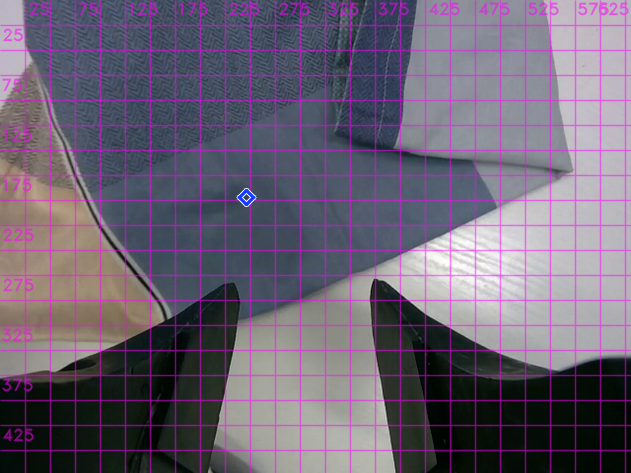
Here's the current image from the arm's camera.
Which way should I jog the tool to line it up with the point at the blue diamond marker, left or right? left
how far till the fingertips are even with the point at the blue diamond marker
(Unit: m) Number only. 0.085
